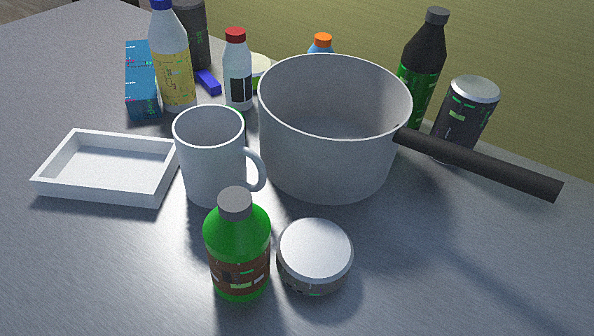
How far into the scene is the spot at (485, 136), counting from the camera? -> ~947 millimetres
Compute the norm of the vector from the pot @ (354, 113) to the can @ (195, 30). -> ~315 millimetres
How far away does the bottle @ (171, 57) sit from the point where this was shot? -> ~536 millimetres
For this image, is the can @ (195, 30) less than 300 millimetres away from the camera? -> no
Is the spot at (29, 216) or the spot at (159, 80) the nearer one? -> the spot at (29, 216)
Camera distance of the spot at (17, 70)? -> ~663 millimetres
